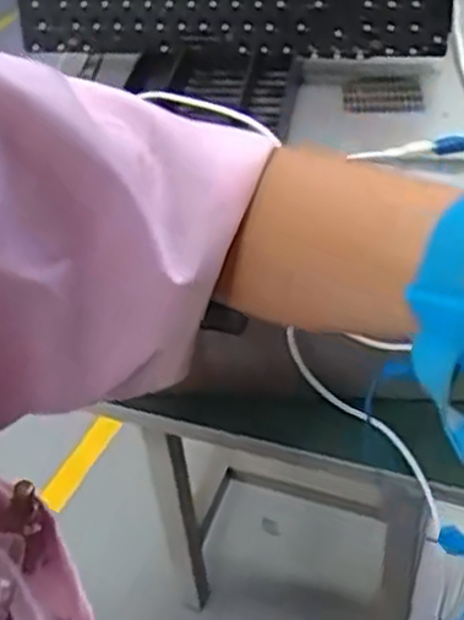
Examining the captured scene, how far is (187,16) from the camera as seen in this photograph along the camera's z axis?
693 millimetres

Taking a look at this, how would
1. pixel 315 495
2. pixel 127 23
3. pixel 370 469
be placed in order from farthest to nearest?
pixel 315 495 > pixel 127 23 > pixel 370 469

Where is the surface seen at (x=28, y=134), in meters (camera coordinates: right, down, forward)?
(-0.063, -0.054, 0.249)

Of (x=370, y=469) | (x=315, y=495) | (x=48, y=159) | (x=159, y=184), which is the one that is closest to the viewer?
(x=48, y=159)

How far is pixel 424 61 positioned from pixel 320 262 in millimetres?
422

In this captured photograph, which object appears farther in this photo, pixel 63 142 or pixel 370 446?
pixel 370 446

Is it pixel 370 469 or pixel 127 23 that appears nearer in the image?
pixel 370 469

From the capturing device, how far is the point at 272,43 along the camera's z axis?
0.685 metres

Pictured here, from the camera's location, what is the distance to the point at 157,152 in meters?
0.294

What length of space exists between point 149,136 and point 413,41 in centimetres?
42.7

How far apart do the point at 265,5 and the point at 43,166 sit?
47.0cm

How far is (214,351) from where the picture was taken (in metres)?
0.725

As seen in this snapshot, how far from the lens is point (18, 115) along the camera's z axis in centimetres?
24.4

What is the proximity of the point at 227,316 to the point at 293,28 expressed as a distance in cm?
32.0

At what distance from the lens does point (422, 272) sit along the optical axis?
253mm

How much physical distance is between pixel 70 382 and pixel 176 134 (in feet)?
0.318

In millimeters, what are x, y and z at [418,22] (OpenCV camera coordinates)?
(148, -227, 640)

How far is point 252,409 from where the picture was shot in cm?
66.7

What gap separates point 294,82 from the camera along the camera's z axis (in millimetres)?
701

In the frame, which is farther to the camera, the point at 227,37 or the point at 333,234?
the point at 227,37

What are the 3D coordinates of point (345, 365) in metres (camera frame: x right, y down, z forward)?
(0.092, 0.045, 0.674)

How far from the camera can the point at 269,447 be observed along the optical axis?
0.660m

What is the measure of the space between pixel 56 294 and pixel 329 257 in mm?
95
